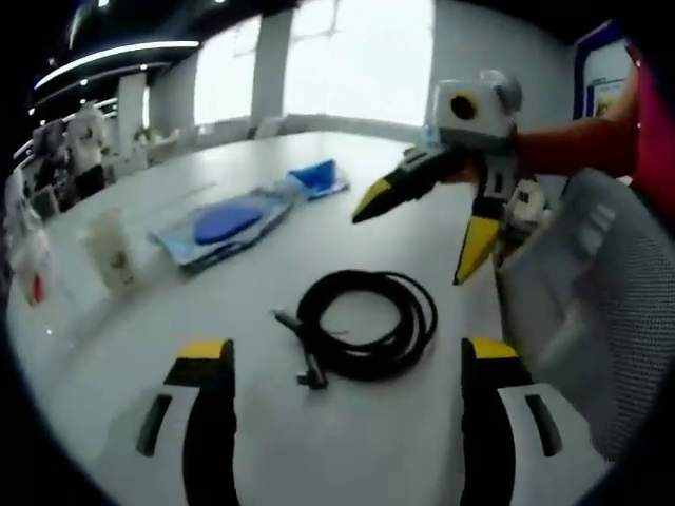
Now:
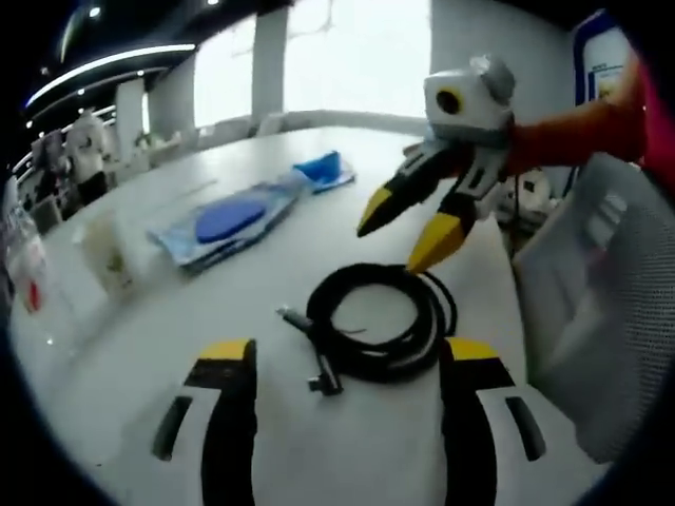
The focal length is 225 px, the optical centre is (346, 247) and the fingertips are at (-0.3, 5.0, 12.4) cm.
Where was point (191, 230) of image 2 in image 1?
[190, 231]
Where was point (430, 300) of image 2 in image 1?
[412, 305]
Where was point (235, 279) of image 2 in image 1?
[231, 281]
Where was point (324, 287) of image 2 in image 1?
[313, 291]
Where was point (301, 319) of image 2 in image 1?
[291, 320]
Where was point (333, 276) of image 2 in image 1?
[322, 281]
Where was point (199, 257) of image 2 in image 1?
[198, 258]
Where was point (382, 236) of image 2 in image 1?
[371, 244]
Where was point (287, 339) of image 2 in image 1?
[277, 337]
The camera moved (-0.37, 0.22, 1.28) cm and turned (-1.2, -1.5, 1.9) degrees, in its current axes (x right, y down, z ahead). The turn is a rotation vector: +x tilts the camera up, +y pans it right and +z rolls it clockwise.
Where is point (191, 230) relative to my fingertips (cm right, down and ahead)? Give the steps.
Match in image 1: (190, 231)
Lens distortion: too large to triangulate
Depth ≈ 22.8 cm
Right of the camera ≈ -19.2 cm
Down from the camera ≈ -2.1 cm
From the fingertips = (right, down, depth) − fingertips = (-19.2, -2.1, 22.8) − (-0.3, 5.0, 12.4) = (-18.9, -7.1, 10.4) cm
Between the fingers? no
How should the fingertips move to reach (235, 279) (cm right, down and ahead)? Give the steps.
Match in image 1: (231, 281)
Lens distortion: small
Corrected for the turn = (231, 281) rotated by (1.2, 1.5, -1.9) degrees = (240, 279)
Parallax in x = 240 − 235 = 5 px, too small to triangulate
Depth ≈ 18.4 cm
Right of the camera ≈ -10.1 cm
Down from the camera ≈ 3.0 cm
From the fingertips = (right, down, depth) − fingertips = (-10.1, 3.0, 18.4) − (-0.3, 5.0, 12.4) = (-9.8, -2.0, 6.0) cm
Between the fingers? no
